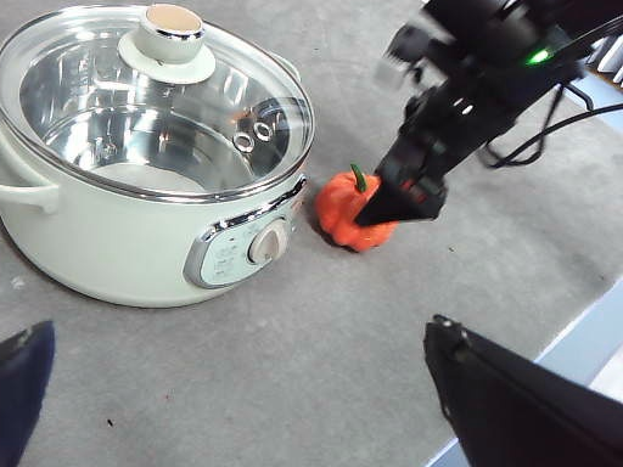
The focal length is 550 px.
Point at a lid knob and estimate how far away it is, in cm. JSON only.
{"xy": [164, 48], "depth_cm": 37.1}
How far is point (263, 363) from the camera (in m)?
0.439
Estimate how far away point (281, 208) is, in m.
0.407
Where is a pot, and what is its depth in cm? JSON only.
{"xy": [149, 139], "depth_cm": 53.6}
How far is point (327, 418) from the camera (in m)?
0.419
